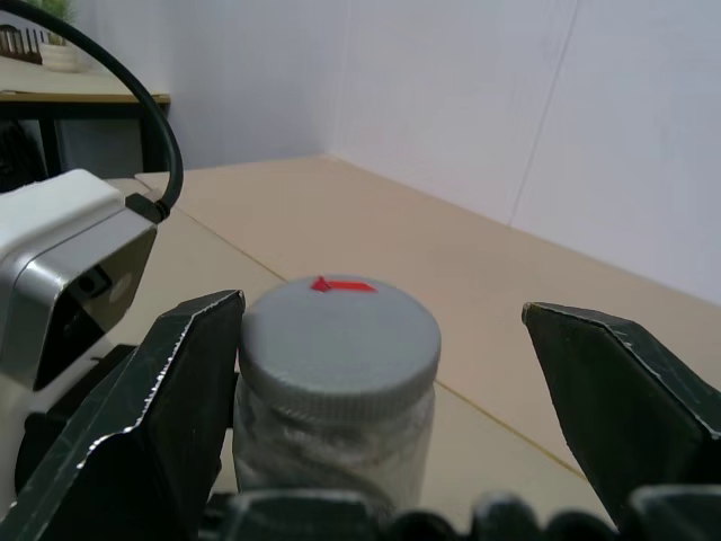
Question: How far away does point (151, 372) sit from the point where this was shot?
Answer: approximately 63 mm

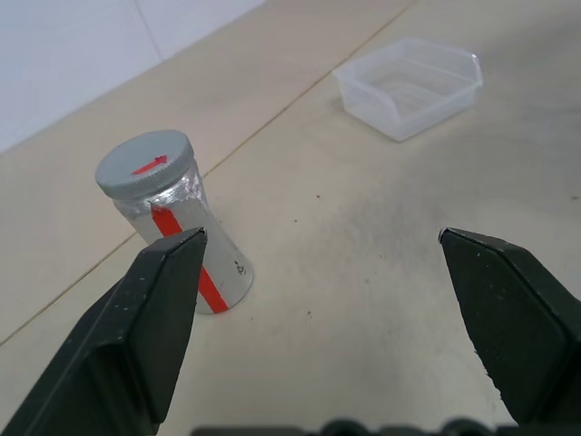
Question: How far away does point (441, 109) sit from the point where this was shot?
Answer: approximately 315 mm

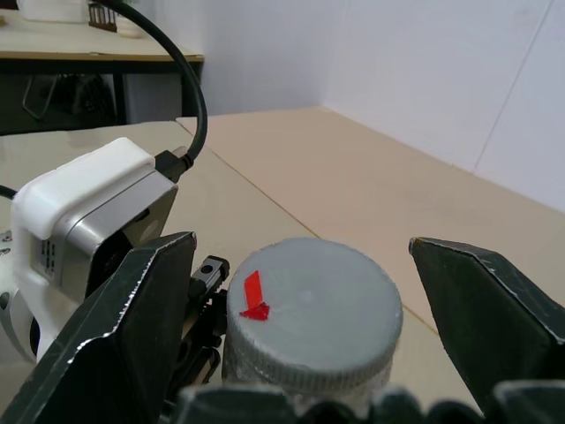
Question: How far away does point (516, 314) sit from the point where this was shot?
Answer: approximately 63 mm

